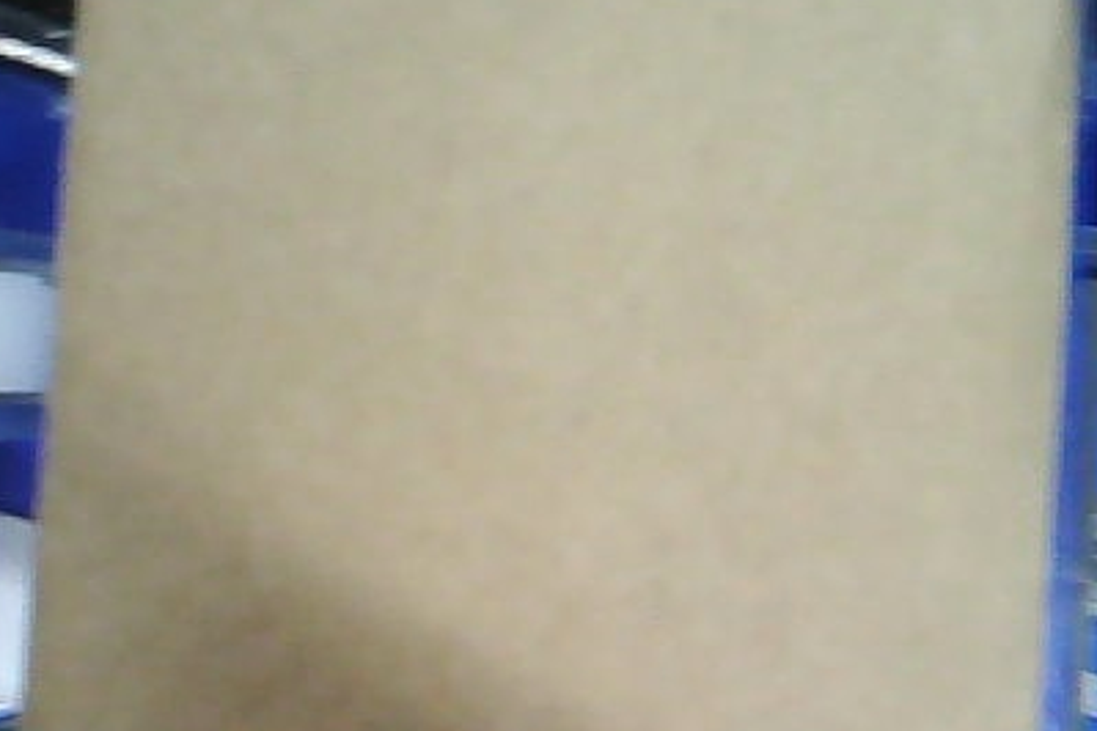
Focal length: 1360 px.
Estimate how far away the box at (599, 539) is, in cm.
8.0
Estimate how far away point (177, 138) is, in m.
0.079
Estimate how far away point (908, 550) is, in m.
0.078
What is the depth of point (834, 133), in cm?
7.7
